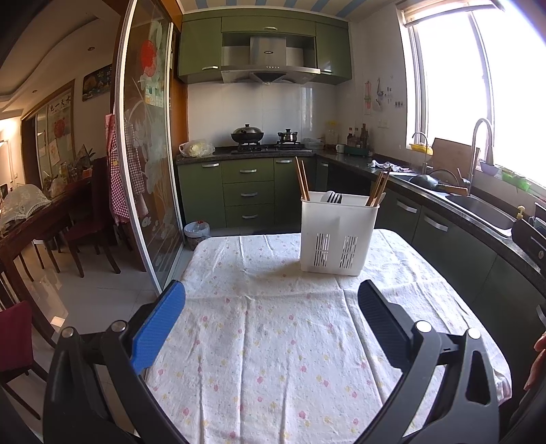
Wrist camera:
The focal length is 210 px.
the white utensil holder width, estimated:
135 mm.
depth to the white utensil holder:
381 mm.
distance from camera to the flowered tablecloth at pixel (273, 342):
281 mm.
